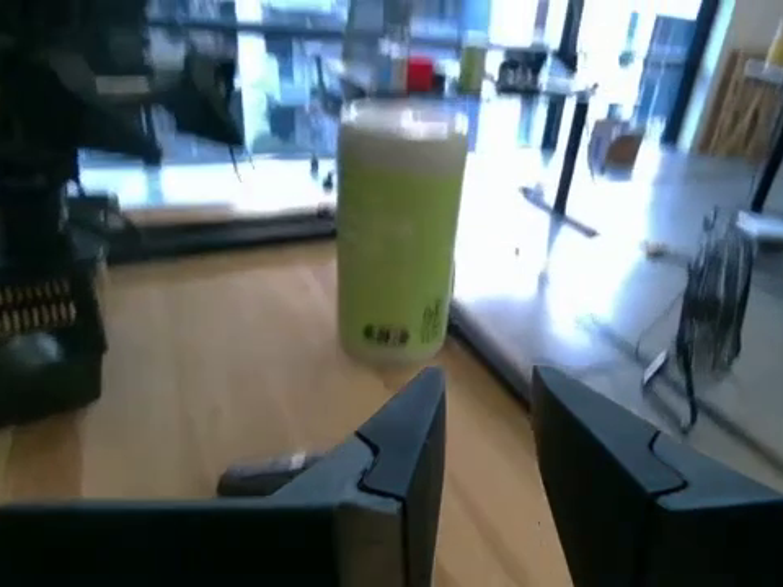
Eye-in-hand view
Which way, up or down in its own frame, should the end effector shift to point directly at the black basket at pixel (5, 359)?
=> Down
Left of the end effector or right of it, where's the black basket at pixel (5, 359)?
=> Left
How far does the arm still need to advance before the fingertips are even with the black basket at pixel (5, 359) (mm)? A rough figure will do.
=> 239 mm
